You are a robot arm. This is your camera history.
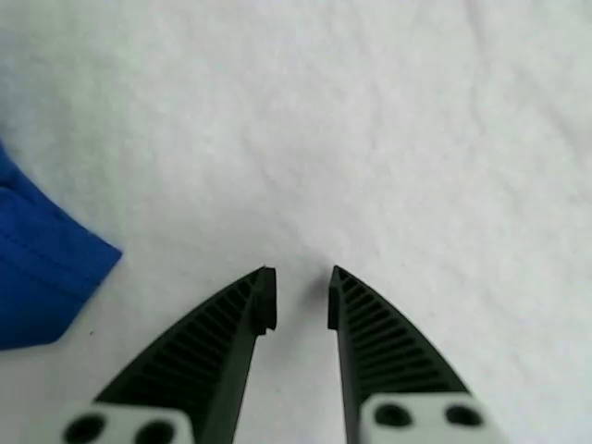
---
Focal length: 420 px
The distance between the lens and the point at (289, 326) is 14.2 centimetres.
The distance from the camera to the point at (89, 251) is 14.0 centimetres.
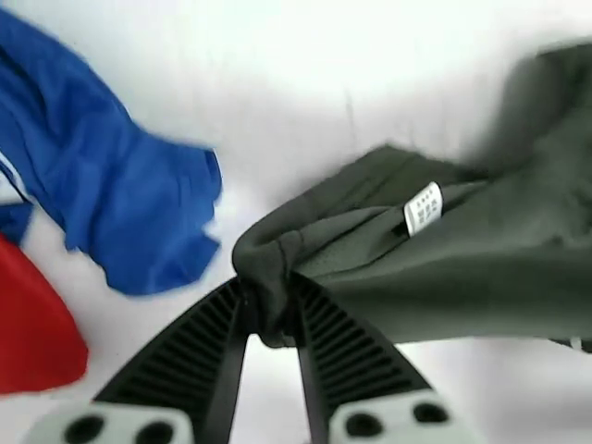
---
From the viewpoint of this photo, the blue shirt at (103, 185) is 21.8 centimetres away.
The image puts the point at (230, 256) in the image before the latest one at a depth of 14.1 centimetres.
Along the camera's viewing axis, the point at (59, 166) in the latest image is 20.9 centimetres out.
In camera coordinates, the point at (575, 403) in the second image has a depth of 26.8 centimetres.
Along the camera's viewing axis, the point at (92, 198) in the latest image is 21.6 centimetres out.
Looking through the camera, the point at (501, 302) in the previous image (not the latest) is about 13.3 centimetres away.
